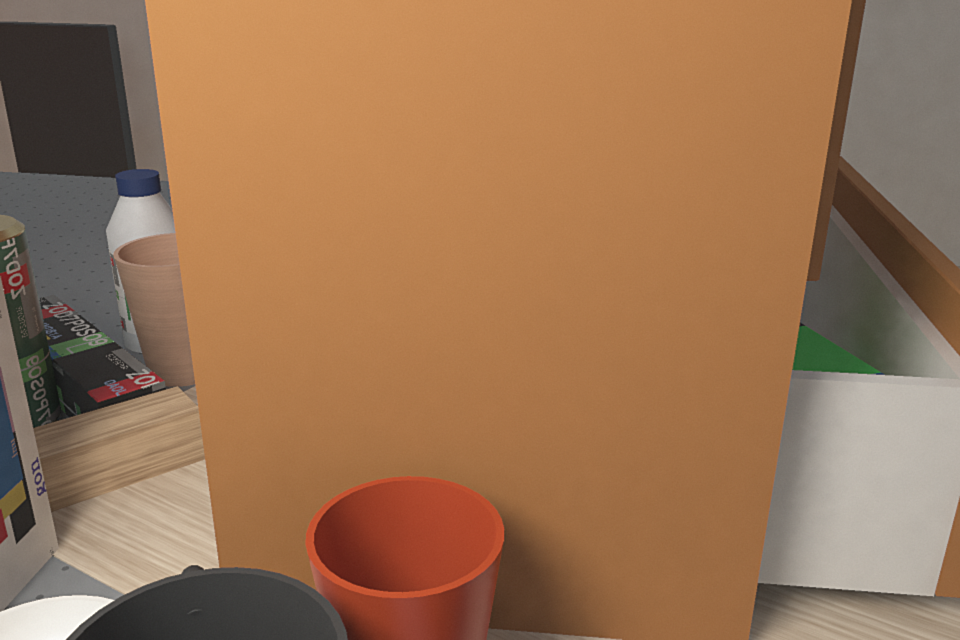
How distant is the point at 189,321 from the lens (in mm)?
380

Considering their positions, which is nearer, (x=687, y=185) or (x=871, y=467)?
(x=687, y=185)

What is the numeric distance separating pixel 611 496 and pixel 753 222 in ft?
0.43

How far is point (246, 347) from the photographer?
1.253ft

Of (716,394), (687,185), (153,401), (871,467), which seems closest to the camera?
(687,185)

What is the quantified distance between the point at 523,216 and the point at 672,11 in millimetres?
89

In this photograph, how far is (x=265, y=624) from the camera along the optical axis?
0.33 m

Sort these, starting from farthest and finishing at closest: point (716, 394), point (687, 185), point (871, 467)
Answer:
point (871, 467)
point (716, 394)
point (687, 185)

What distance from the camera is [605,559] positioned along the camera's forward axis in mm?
405

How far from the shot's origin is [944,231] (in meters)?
3.46

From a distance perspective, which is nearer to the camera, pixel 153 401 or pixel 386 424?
pixel 386 424

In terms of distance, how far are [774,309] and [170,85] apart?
0.793ft

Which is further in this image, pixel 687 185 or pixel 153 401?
pixel 153 401

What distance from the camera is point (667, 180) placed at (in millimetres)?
335

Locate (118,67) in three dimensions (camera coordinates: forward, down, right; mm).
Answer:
(2500, -686, -982)

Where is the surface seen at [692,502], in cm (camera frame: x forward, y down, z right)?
(38.8, 7.7, 9.0)

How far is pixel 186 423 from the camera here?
1.779 ft

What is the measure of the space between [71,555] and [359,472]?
0.18 m

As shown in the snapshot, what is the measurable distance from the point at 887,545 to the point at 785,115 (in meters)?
0.21

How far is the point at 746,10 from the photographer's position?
30.9 centimetres

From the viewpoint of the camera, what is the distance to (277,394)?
0.39 metres

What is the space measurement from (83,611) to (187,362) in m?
0.25

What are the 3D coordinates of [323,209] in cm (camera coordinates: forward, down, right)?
(35.4, -4.2, -6.0)
